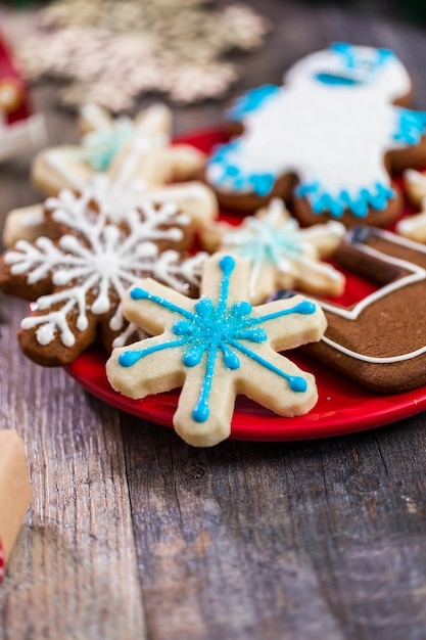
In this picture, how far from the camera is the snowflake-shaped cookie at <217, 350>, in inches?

20.0in

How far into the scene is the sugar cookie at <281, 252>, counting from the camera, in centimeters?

57.5cm

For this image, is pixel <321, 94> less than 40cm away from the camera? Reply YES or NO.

NO

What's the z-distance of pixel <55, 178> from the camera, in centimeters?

62.9cm

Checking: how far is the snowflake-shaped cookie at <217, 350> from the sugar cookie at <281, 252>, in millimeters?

83mm

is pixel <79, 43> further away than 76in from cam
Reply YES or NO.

NO

